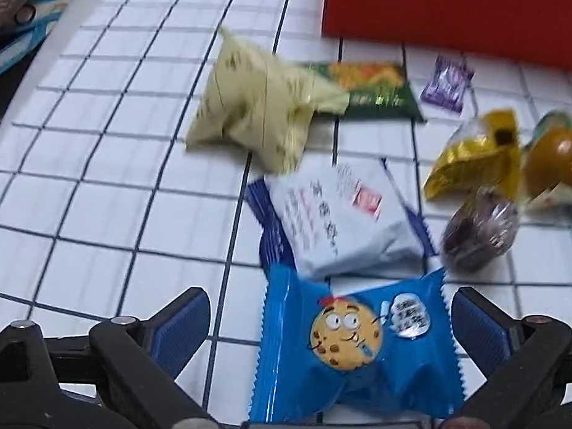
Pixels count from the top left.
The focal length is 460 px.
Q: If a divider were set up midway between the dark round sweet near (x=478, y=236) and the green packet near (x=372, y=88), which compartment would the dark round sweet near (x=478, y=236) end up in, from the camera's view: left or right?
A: right
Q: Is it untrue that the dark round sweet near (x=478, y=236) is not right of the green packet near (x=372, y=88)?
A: yes
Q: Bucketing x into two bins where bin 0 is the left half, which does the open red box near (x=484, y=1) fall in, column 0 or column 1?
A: column 1
